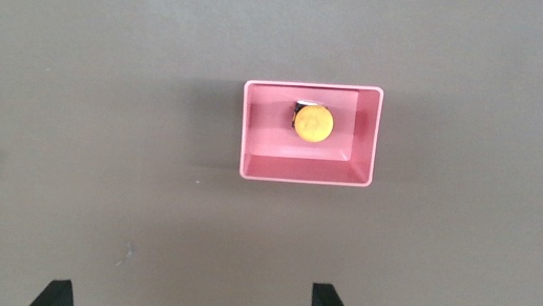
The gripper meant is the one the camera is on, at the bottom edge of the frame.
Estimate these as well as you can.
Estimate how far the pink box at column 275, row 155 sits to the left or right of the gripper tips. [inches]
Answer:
Right: 3.1 in
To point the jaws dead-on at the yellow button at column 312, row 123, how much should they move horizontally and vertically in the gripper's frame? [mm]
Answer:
Right: 105 mm; up: 53 mm
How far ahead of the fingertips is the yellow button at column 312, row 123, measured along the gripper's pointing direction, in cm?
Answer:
26.1 cm
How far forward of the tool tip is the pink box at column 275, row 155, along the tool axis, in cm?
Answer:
35.0 cm
